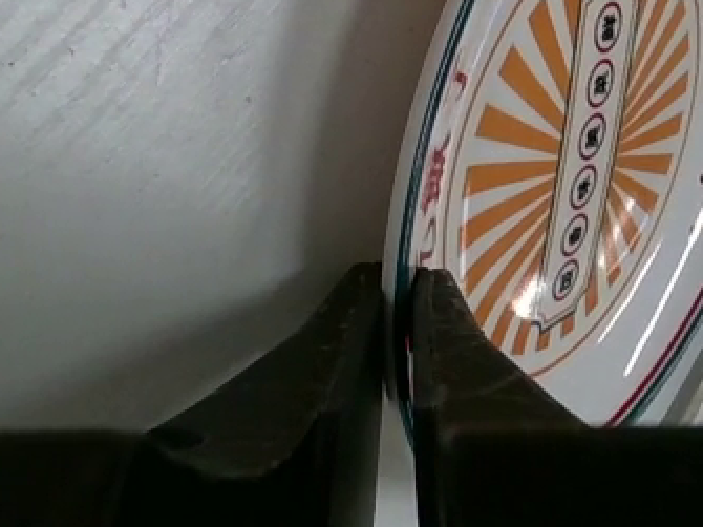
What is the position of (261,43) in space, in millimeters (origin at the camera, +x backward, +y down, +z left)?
(-110, -30, 12)

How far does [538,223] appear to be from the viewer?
0.601 ft

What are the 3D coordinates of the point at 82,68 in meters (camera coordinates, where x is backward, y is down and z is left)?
(-0.094, -0.022, 0.030)

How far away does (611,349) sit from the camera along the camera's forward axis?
9.30 inches

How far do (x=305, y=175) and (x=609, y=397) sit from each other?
6.10 inches

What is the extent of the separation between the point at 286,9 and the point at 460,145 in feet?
0.17

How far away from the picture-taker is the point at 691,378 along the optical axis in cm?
32.8

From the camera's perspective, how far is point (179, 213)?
0.11 m

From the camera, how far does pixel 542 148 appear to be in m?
0.17

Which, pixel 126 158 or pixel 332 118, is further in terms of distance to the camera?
pixel 332 118

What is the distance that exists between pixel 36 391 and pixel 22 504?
0.255ft

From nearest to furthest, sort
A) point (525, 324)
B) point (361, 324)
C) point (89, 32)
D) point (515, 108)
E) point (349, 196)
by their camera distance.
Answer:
point (89, 32) → point (361, 324) → point (349, 196) → point (515, 108) → point (525, 324)

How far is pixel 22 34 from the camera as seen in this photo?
8.8 centimetres

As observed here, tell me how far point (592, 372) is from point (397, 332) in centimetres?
11.7

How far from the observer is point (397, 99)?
0.14m

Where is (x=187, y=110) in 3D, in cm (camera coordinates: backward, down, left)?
(-10.6, -2.0, 2.1)

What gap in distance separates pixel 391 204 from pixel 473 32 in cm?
3.5

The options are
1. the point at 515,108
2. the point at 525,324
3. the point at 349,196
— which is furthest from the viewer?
the point at 525,324

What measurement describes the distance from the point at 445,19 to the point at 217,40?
4.1 centimetres

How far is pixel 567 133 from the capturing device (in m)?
0.18

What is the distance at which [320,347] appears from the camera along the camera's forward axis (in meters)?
0.10

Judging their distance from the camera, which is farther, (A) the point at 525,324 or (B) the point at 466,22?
(A) the point at 525,324

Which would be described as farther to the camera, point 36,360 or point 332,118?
point 332,118
